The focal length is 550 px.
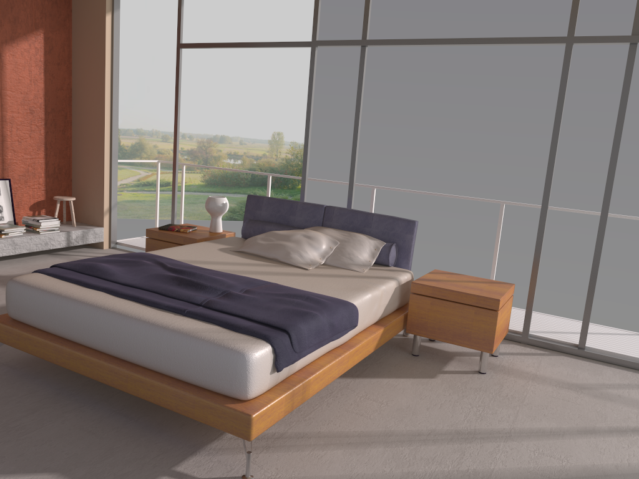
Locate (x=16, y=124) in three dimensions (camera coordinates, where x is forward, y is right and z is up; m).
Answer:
(6.15, -3.37, 1.28)

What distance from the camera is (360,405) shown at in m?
3.27

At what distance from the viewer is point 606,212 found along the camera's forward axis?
165 inches

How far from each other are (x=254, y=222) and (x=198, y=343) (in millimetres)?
2479

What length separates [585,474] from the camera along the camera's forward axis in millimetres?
2727

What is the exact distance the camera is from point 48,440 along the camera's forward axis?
8.70ft

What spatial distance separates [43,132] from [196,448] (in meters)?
5.11

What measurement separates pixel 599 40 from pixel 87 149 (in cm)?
552

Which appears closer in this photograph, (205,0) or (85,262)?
(85,262)

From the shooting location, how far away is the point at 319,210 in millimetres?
4860

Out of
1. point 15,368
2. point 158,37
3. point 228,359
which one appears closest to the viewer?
point 228,359

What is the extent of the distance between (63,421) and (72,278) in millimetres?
864

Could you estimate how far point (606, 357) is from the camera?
168 inches

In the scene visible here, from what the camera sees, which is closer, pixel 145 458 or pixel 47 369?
pixel 145 458

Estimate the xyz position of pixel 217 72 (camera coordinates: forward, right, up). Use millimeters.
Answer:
(23173, -4272, 6990)

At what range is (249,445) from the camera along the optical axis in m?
2.75

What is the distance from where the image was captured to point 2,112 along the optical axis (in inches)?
236

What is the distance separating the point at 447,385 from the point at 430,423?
0.58 metres

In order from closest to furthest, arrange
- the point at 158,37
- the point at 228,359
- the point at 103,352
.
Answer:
the point at 228,359, the point at 103,352, the point at 158,37

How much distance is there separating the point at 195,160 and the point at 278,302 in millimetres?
21365

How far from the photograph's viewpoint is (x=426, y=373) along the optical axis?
3796 millimetres

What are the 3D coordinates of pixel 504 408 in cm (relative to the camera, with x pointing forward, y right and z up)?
(338, 113, -103)
